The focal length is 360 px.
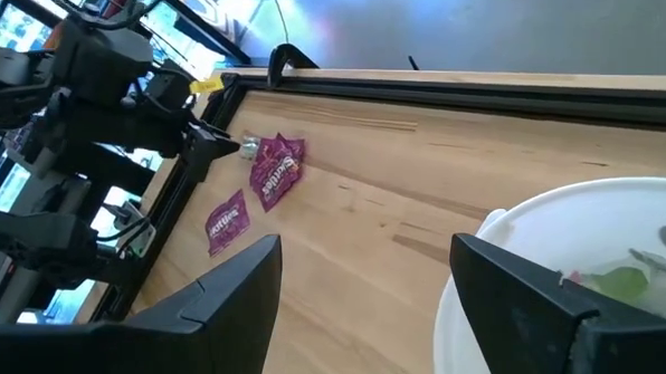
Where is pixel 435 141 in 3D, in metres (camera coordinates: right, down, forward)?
(0.100, -0.044, 0.350)

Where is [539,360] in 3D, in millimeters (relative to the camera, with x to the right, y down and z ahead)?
(39, 33, 67)

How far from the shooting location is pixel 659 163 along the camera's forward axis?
0.23 metres

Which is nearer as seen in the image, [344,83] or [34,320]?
[344,83]

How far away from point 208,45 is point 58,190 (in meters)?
2.18

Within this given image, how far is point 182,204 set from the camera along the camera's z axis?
61.3cm

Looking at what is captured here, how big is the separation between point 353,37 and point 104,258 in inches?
72.98

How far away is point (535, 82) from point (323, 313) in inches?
11.06

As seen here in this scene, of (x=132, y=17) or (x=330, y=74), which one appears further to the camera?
(x=330, y=74)

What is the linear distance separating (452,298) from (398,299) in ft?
0.47

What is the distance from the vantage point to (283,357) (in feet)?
1.19

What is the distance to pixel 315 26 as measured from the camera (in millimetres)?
2383

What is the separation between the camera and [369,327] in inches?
12.45

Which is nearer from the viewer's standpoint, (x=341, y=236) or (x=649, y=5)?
(x=341, y=236)

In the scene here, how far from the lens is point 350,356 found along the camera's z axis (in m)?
0.32

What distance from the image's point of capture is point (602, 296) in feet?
0.22

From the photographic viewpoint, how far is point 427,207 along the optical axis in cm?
32.8

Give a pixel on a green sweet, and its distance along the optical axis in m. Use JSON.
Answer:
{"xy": [617, 286], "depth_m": 0.194}
